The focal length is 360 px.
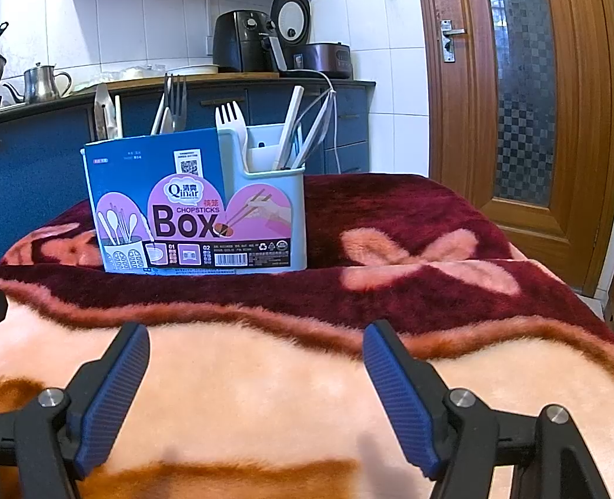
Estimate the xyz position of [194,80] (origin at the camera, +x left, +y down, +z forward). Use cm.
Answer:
(25.9, -40.5, 76.3)

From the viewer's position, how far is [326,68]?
4.404ft

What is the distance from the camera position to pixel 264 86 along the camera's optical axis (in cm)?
98.3

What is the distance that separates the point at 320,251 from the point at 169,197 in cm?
14.9

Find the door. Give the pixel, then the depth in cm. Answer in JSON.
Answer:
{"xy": [512, 58], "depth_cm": 108.6}

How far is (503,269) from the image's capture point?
0.265 m

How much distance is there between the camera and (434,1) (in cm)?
114.7

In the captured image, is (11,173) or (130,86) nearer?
(11,173)

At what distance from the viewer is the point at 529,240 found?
1295 millimetres

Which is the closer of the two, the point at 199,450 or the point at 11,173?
the point at 199,450

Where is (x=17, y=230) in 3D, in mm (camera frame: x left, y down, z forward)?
(547, -30, 525)

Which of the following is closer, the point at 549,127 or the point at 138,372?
the point at 138,372

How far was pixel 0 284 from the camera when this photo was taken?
25.1 centimetres

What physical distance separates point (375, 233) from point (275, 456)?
0.254 meters

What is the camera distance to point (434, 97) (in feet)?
4.378

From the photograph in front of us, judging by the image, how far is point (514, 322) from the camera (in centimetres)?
20.2

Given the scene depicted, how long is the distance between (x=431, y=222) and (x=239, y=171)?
0.217m

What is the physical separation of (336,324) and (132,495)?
5.87 inches
